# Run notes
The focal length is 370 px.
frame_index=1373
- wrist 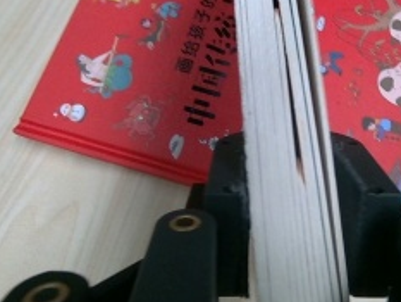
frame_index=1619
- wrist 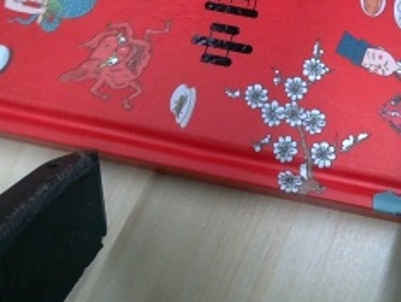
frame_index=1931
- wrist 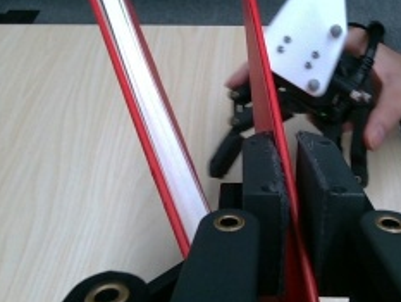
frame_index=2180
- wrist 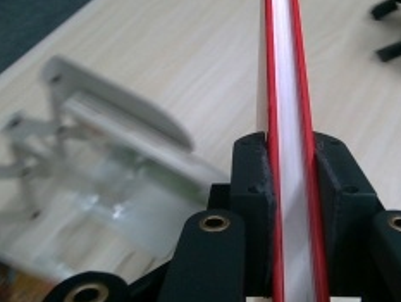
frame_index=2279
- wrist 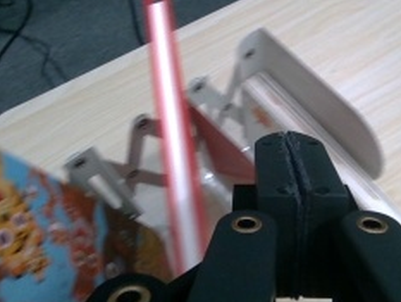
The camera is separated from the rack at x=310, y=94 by 271 millimetres.
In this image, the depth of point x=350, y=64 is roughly 464 millimetres.
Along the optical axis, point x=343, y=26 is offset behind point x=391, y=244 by 433 millimetres.
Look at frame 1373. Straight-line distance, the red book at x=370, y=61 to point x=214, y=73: 93 millimetres.
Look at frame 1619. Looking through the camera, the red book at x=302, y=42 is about 98 millimetres away.
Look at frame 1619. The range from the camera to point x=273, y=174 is 95 millimetres.
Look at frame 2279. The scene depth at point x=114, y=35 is 1441 millimetres.
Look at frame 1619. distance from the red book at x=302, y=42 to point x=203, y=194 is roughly 50 millimetres
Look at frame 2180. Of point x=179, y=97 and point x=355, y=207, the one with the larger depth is point x=179, y=97.
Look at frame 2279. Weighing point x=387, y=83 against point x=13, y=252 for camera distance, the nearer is point x=13, y=252.
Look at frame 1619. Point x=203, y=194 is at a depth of 105 millimetres.
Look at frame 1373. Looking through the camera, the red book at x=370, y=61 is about 208 millimetres away.
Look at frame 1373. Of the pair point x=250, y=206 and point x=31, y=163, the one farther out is point x=31, y=163.
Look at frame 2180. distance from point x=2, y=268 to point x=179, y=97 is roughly 276 millimetres
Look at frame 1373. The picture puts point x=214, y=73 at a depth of 211 millimetres.
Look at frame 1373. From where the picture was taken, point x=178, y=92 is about 210 millimetres away.
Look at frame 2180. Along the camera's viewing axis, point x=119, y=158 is 477 millimetres out.
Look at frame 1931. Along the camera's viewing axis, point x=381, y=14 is 1424 millimetres out.
